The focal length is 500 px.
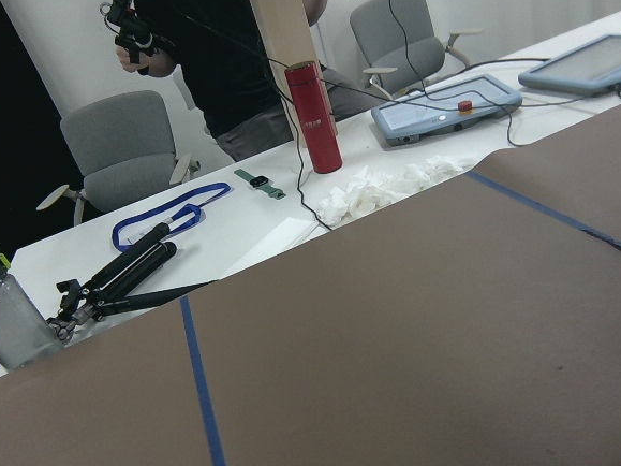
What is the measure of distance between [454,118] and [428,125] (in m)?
0.053

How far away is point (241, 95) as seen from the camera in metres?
1.483

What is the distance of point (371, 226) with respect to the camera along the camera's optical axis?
0.615 meters

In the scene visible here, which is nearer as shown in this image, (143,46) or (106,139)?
(143,46)

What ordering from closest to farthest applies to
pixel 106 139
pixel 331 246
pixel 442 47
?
pixel 331 246, pixel 106 139, pixel 442 47

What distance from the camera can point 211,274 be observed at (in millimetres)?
829

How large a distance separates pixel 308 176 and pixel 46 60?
1.586 metres

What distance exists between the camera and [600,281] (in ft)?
1.411

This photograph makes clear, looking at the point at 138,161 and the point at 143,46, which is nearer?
the point at 143,46

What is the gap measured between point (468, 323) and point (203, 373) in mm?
249

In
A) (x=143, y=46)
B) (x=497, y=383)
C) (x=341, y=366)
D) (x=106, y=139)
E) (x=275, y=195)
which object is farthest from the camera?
(x=106, y=139)

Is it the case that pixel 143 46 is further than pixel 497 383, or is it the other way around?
pixel 143 46

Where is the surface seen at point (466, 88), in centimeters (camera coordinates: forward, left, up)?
(116.3, -36.2, 33.6)

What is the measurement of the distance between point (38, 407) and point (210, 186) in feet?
2.388

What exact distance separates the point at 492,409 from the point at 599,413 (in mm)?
67

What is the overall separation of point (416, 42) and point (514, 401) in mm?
2317

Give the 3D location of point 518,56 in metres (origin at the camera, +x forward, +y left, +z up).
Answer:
(1.337, -0.557, 0.472)

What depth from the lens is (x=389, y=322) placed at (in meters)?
0.462

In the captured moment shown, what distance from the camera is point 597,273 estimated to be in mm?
439

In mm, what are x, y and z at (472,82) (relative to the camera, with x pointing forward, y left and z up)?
(1189, -385, 359)

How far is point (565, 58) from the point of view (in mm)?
1160

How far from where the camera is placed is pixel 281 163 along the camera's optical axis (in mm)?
1178

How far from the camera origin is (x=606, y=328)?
386mm
